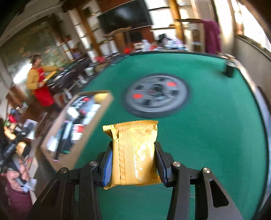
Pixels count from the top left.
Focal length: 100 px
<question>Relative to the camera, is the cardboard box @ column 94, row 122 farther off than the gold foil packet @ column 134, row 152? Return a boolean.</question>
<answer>true</answer>
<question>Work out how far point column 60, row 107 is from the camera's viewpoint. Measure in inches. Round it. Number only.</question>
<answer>89</answer>
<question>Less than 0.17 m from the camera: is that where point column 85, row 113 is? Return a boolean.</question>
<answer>false</answer>
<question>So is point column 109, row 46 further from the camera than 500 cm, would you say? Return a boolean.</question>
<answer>false</answer>
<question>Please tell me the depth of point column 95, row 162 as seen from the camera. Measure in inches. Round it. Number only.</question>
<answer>3</answer>
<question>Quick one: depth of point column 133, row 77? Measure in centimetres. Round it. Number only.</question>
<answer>43</answer>
